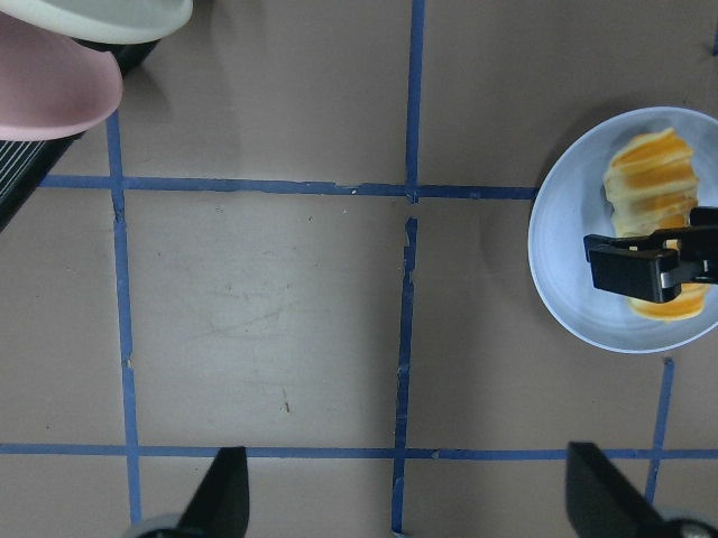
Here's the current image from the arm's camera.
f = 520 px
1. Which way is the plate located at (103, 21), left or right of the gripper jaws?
left
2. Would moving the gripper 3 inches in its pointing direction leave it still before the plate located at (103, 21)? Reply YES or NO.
YES
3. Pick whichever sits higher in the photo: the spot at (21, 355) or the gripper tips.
the spot at (21, 355)
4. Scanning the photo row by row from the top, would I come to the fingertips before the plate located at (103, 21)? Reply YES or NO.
NO
